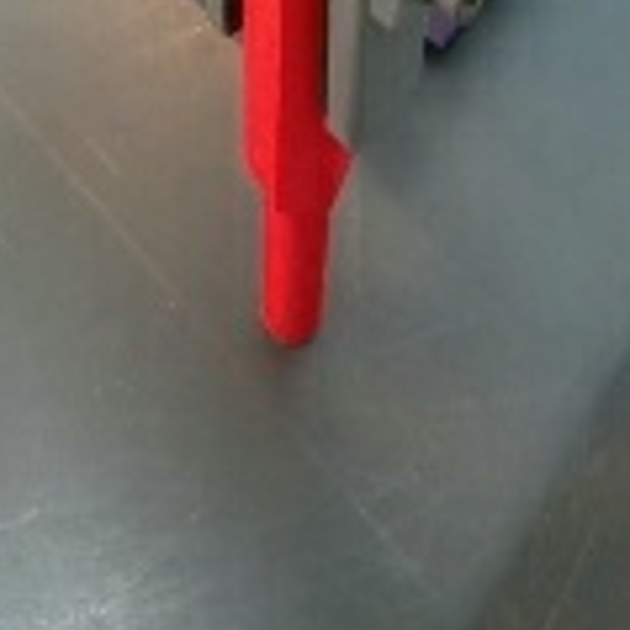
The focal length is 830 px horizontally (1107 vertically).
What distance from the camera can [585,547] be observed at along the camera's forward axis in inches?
6.80

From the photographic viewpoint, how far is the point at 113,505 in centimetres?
18.6

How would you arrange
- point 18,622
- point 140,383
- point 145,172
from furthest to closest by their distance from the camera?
point 145,172, point 140,383, point 18,622

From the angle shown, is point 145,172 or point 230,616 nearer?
point 230,616

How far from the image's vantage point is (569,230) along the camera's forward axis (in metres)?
0.22

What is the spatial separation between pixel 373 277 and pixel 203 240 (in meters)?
0.04

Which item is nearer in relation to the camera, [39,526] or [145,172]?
[39,526]

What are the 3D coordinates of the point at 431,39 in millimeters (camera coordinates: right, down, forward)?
(33, -59, 235)

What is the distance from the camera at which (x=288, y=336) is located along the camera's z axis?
0.20 metres

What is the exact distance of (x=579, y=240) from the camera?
22.4cm

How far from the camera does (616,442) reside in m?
0.19

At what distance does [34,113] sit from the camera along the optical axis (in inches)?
8.72

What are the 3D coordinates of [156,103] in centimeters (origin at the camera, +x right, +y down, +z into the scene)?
(-4.5, -4.5, 22.7)

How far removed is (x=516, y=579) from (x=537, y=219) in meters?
0.08

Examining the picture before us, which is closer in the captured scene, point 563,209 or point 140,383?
point 140,383

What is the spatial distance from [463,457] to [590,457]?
28mm

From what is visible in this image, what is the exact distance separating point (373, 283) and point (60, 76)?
0.10m

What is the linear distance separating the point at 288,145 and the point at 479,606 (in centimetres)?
8.8

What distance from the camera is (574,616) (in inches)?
6.46

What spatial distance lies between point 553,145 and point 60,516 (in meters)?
0.15

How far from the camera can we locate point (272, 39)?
0.14 metres

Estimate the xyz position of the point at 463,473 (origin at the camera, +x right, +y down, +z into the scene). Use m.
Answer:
(0.034, 0.027, 0.197)

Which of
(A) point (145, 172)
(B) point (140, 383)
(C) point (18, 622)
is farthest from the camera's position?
(A) point (145, 172)
